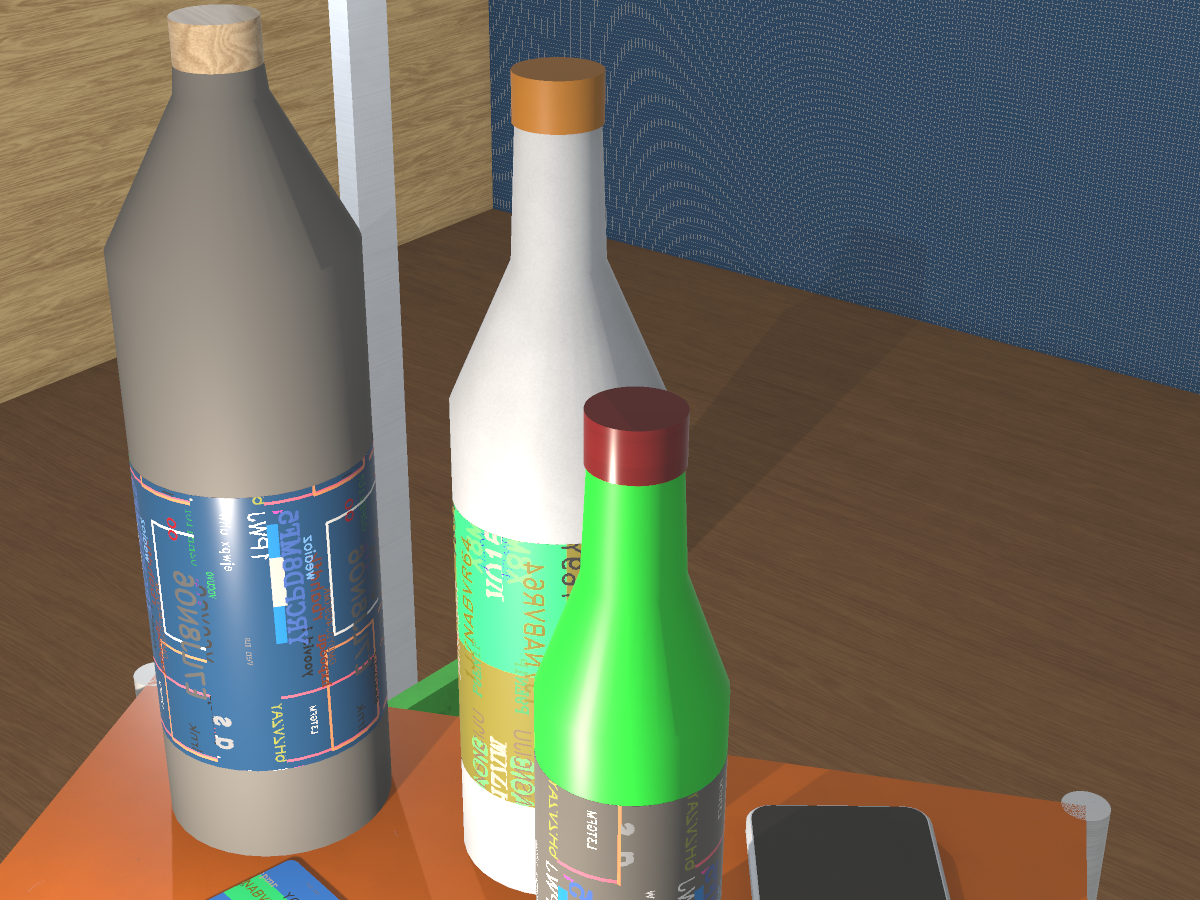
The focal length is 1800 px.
What is the direct line distance between the spot at [1057, 536] and the bottle at [251, 458]? A rough figure will do. Spell it out.
Answer: two thousand nine hundred fifty-five millimetres
How much farther away does the spot at [1057, 536] sit than the bottle at [251, 458]? A rough figure will do. Spell it out.
Answer: two thousand seven hundred eighty-three millimetres
Depth of the spot at [675, 623] from the viewer? A rough figure will do. Spell it out.
Answer: five hundred twenty-four millimetres
How long would a straight line from the spot at [915, 448] to the spot at [284, 759] be? A rough figure will do. Spell it out.
Answer: three thousand one hundred fifty-five millimetres
Depth check: which is nearer the camera, the spot at [808, 94] or the spot at [284, 759]?
Answer: the spot at [284, 759]
